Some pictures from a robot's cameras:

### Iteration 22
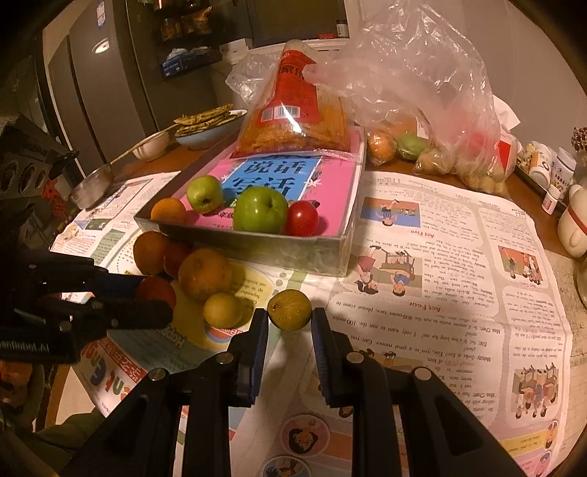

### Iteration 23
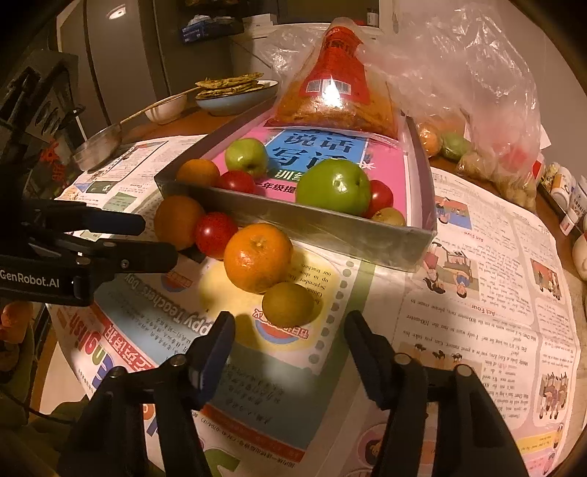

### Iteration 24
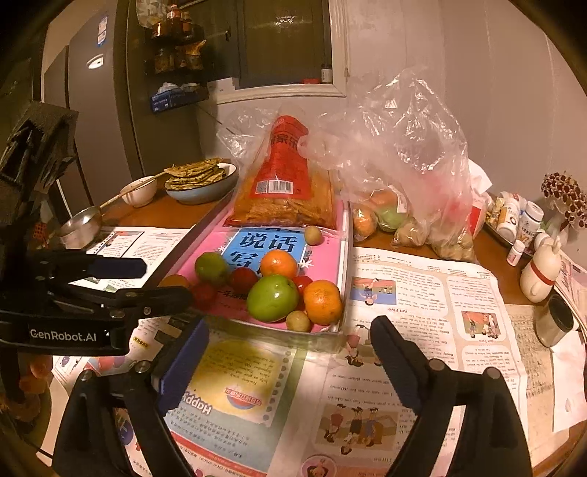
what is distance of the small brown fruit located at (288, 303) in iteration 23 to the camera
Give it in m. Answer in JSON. {"result_m": 0.111}
